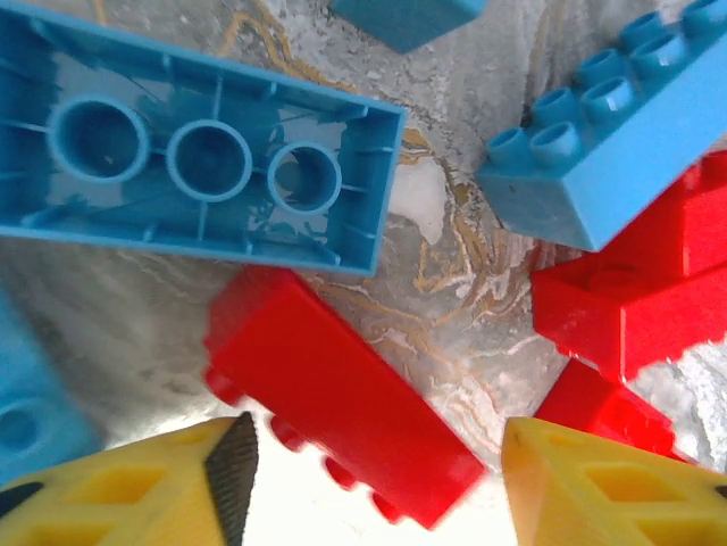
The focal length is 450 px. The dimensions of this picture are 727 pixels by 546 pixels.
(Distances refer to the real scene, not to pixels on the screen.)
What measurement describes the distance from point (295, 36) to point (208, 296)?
0.192 ft

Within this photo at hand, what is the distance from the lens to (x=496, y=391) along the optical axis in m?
0.135

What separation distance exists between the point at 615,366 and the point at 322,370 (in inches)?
2.81

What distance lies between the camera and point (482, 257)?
121 mm

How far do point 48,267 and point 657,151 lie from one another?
127mm

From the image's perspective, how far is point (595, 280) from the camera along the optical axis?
116 mm

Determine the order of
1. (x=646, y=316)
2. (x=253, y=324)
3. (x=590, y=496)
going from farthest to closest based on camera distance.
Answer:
(x=646, y=316) → (x=253, y=324) → (x=590, y=496)

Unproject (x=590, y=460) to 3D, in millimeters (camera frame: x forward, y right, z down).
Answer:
(69, 34, 29)

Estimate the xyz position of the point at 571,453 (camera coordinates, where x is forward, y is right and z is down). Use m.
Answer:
(0.072, 0.033, 0.029)

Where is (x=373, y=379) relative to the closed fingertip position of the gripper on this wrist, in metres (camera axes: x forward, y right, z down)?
(0.003, 0.000, -0.012)

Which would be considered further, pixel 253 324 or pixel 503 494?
pixel 503 494

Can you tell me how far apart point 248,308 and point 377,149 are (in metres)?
0.039

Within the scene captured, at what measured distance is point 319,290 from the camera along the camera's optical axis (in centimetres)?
10.8

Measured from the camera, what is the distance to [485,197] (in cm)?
11.7

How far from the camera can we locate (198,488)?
6.6 cm

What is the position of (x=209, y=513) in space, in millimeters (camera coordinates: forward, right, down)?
(71, -26, 38)

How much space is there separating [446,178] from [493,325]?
45mm

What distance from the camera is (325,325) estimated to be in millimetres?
89

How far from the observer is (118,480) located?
7.0 cm

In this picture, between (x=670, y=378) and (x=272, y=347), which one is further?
(x=670, y=378)

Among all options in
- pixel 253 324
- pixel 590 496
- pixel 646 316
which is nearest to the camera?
pixel 590 496

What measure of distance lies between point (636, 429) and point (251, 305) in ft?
0.385

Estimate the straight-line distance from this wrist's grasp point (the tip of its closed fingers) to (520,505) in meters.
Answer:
0.030

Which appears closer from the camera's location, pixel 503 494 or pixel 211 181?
pixel 211 181

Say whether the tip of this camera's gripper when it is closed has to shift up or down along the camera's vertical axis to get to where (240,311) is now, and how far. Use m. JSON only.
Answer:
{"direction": "up", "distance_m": 0.028}

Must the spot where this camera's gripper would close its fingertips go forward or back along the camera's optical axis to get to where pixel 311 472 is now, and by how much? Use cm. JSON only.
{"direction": "forward", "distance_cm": 2.6}

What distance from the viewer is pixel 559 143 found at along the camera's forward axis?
0.289 ft
